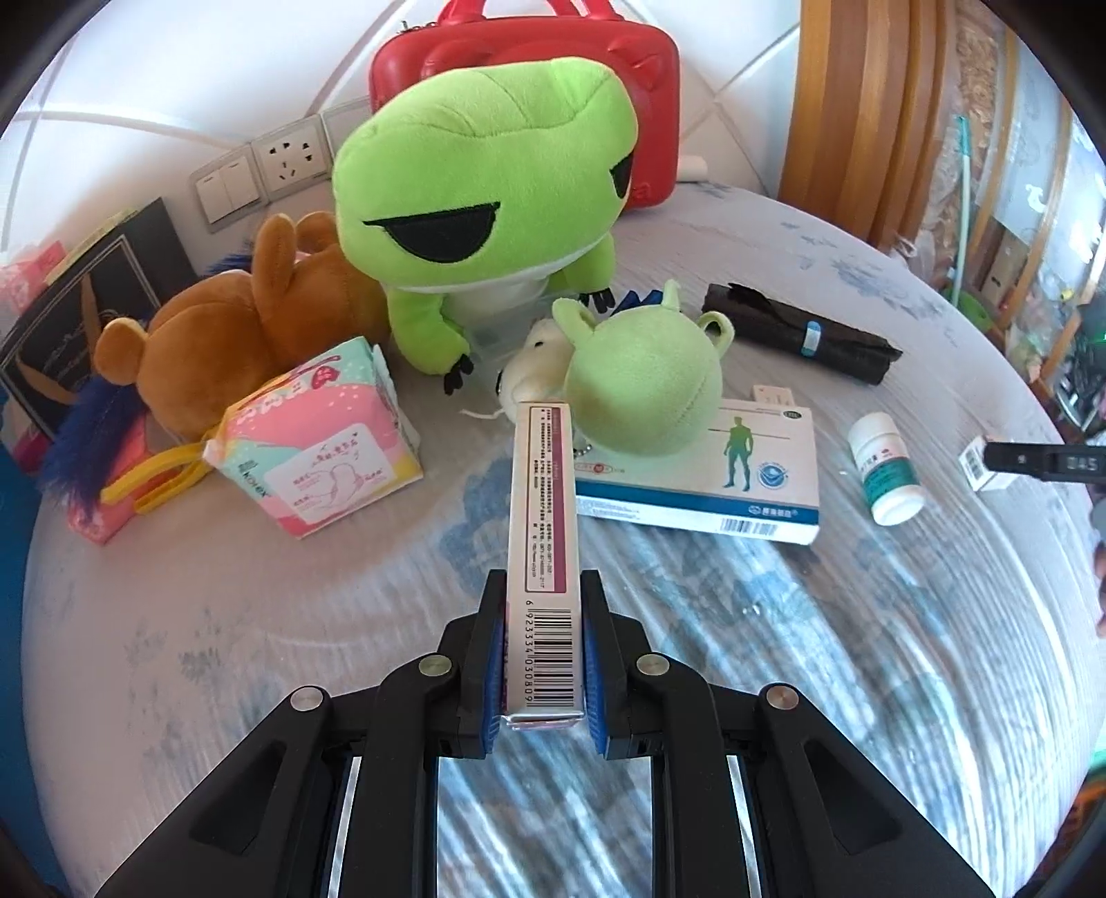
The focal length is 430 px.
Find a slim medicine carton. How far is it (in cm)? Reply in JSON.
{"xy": [541, 503], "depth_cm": 11.9}
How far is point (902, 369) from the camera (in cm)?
26.0
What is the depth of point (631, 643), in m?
0.09
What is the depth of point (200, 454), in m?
0.21
